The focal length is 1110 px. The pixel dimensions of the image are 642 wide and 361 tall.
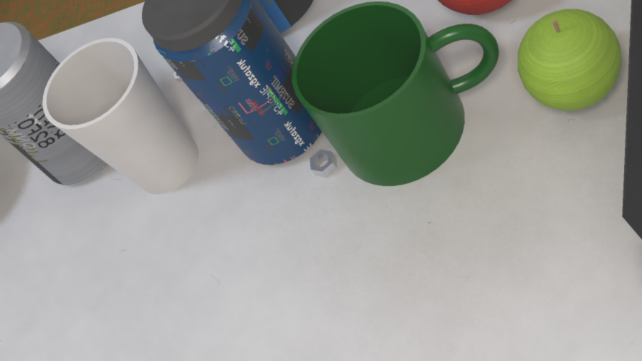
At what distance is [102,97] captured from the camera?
2.564 ft

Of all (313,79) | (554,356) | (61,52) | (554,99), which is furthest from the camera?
(61,52)

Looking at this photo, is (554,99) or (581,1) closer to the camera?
(554,99)

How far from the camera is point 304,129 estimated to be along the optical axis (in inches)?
29.33

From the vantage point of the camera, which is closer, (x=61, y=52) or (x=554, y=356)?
(x=554, y=356)

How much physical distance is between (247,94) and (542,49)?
183 mm

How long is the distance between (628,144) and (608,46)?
0.234m

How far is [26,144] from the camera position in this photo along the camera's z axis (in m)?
0.790

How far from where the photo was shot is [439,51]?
2.506ft

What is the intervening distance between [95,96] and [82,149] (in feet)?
0.164

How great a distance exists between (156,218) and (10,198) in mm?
143

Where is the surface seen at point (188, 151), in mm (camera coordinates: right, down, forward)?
(-94, -21, 788)

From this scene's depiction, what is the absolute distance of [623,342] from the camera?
604 millimetres

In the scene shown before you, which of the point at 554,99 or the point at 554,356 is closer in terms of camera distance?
the point at 554,356

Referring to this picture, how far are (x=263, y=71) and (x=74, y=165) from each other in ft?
0.646

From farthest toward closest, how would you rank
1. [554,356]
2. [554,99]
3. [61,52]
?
1. [61,52]
2. [554,99]
3. [554,356]

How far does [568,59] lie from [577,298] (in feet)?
0.458

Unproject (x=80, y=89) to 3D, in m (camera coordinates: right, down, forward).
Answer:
(-0.166, -0.063, 0.768)

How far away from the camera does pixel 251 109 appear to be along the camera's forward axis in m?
0.711

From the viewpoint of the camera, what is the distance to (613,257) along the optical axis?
633 mm

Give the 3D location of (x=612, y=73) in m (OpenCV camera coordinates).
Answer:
(0.173, -0.064, 0.660)

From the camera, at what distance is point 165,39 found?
0.661 metres

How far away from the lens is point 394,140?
0.679 meters
